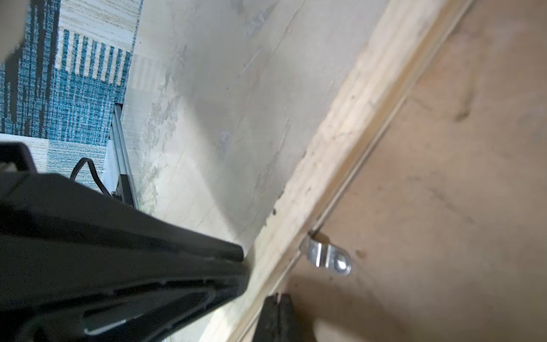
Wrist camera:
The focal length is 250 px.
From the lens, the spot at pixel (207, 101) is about 0.195 meters away.
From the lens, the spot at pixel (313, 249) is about 0.096 meters away.
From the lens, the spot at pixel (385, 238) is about 0.078 meters away.
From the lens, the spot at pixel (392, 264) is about 0.076 meters away.
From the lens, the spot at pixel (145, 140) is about 0.328 meters away.
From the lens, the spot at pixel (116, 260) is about 0.083 meters away.
